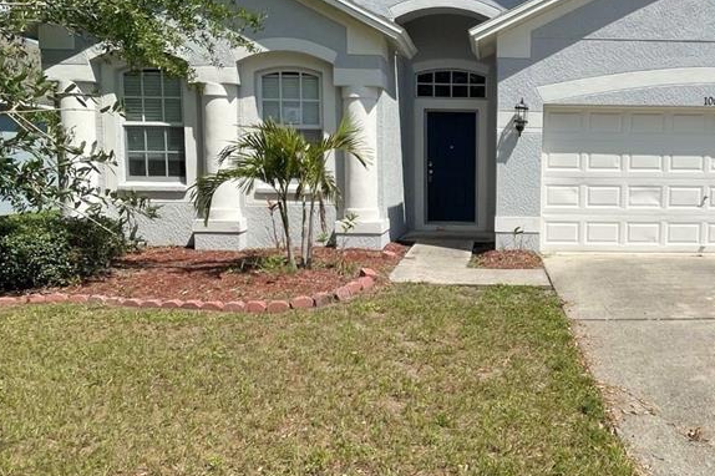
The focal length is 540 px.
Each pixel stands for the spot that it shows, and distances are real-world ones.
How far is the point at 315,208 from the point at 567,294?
4603 mm

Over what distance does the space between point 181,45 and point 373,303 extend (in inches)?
184

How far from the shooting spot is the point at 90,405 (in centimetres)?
445

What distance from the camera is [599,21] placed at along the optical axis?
7.52 m

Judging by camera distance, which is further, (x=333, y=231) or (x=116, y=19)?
(x=333, y=231)

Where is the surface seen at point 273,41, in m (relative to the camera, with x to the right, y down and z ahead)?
(-1.29, -3.17, 8.76)

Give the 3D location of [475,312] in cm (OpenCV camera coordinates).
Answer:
(131, 79, 587)

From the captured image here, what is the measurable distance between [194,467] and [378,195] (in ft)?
19.4

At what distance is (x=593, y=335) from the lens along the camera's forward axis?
5097 mm

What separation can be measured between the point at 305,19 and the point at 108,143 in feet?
12.6

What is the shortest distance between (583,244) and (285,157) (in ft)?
16.1

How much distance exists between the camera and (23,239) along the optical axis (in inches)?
283

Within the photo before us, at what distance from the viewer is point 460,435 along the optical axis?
3.59m

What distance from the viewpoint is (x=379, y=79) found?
28.1ft

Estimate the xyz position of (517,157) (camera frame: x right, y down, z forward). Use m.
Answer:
(2.52, -1.26, 8.09)

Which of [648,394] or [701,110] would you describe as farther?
[701,110]

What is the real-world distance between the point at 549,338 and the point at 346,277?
2.89 m

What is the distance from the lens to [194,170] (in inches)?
373

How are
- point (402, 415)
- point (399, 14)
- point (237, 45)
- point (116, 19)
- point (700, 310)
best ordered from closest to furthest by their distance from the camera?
point (402, 415), point (700, 310), point (116, 19), point (237, 45), point (399, 14)

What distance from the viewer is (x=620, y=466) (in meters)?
3.09

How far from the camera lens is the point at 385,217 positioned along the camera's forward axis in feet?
30.0

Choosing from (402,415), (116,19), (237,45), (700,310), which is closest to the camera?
(402,415)

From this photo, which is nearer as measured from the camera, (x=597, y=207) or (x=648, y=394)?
(x=648, y=394)
